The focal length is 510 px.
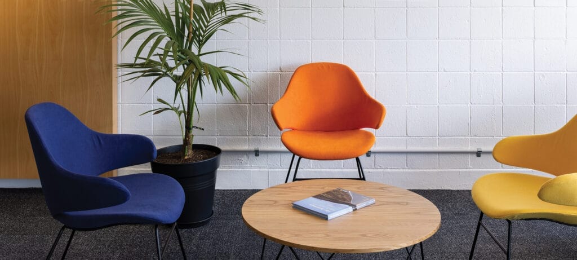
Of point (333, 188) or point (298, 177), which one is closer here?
point (333, 188)

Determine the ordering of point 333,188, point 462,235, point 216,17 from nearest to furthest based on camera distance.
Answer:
point 333,188 < point 462,235 < point 216,17

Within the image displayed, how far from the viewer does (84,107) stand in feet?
12.0

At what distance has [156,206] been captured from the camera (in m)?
2.02

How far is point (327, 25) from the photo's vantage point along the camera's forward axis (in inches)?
143

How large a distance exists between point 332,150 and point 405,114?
98 centimetres

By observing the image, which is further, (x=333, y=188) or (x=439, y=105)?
(x=439, y=105)

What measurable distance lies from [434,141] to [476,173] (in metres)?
0.39

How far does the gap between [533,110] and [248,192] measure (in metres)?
2.16

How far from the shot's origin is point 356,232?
5.68 ft

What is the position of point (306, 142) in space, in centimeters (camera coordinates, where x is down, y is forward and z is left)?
(8, 307, -11)

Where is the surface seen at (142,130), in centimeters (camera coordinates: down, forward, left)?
(0, 374, 107)

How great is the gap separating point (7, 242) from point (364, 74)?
248 cm

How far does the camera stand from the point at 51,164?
6.22 feet

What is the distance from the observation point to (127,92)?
3.69m

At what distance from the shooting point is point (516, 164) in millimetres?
2486

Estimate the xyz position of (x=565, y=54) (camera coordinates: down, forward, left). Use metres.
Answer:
(-0.54, 3.62, -1.98)

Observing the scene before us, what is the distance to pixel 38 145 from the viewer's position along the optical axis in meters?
1.91

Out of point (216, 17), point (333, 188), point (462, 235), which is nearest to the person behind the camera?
point (333, 188)

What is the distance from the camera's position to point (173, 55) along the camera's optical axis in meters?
2.49

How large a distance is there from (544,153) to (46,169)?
220 cm

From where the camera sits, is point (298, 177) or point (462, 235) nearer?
point (462, 235)

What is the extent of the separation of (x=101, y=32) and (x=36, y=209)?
1.28 meters
